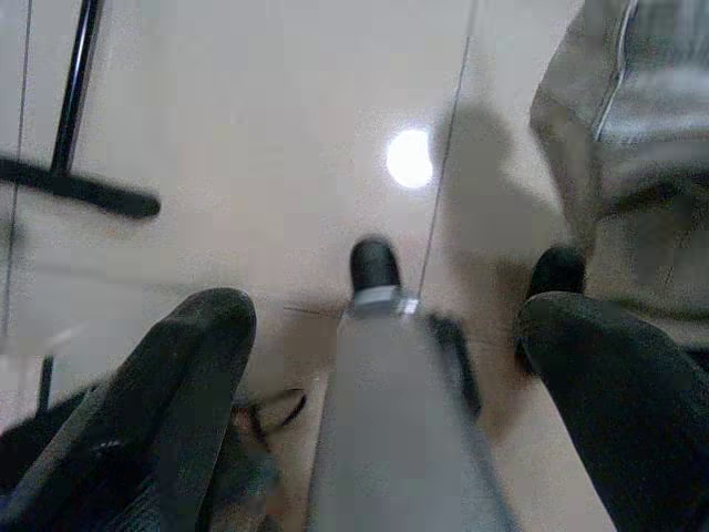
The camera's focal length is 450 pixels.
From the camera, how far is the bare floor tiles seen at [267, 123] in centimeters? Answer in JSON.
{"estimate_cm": 61.0}

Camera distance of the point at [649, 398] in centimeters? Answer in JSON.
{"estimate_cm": 6.6}

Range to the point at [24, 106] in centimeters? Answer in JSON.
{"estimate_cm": 60.0}

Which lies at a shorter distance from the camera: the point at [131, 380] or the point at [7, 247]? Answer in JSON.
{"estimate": "point at [131, 380]"}

